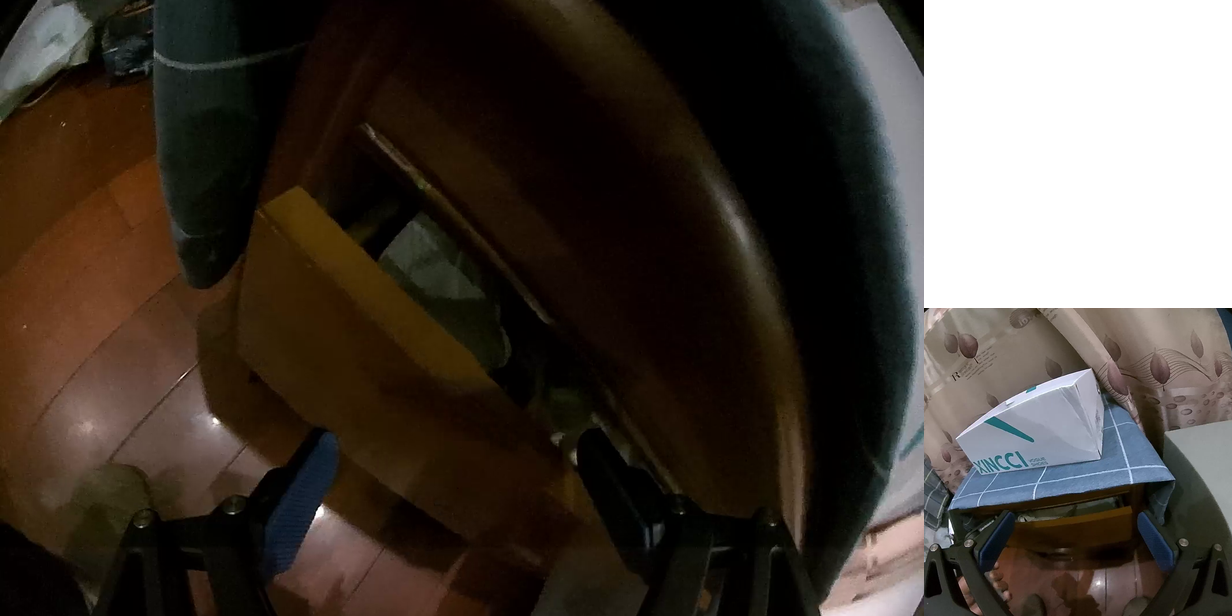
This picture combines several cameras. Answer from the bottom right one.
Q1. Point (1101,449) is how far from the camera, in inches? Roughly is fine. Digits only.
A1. 9

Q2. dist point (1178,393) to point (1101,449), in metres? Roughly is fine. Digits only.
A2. 0.33

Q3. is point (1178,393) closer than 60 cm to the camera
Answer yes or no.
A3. yes

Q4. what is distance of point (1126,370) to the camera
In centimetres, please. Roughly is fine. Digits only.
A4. 38

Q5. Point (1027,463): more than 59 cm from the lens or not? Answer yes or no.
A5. no

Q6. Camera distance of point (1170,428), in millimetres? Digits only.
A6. 408

